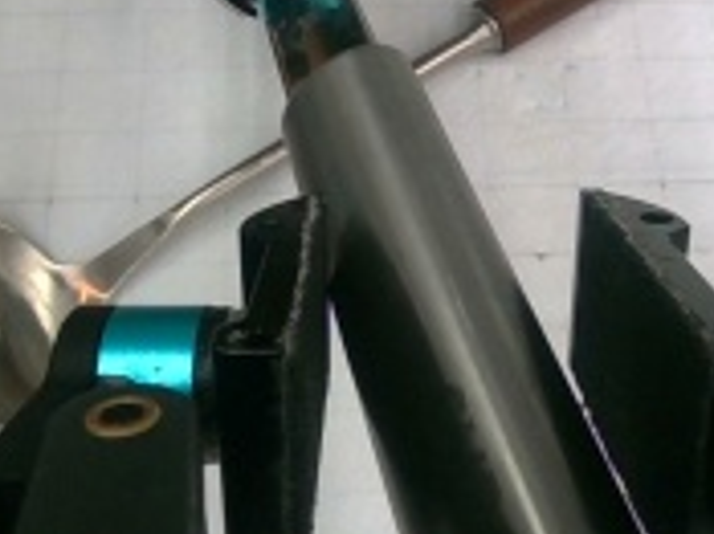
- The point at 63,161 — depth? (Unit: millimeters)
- 242 millimeters.
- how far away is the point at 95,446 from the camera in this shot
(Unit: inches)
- 2.6 inches.
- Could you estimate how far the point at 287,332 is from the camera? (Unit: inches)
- 3.0 inches.
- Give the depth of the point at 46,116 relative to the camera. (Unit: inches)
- 9.7 inches.
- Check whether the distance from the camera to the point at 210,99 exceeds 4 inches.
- Yes.
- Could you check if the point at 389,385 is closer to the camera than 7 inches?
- Yes.
